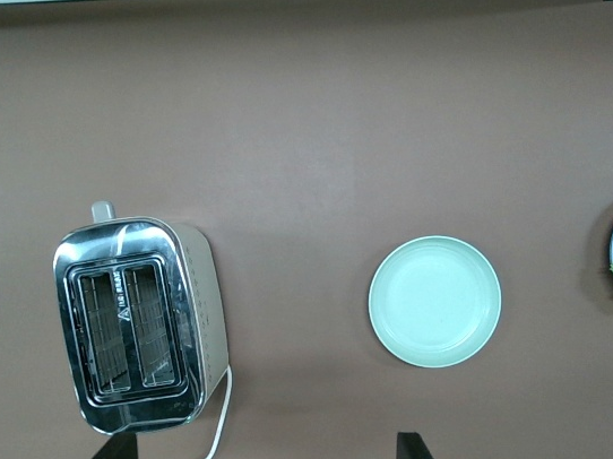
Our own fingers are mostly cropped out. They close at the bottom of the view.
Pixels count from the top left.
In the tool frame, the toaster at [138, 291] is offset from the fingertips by 7.2 in to the left, 0.4 in up and 14.5 in forward.
